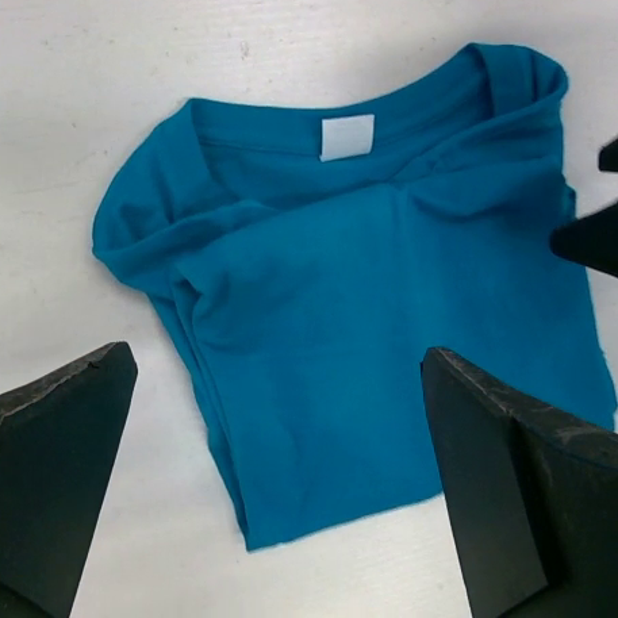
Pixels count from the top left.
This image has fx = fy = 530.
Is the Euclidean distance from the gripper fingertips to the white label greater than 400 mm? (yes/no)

no

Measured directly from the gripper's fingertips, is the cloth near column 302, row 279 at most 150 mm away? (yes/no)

yes

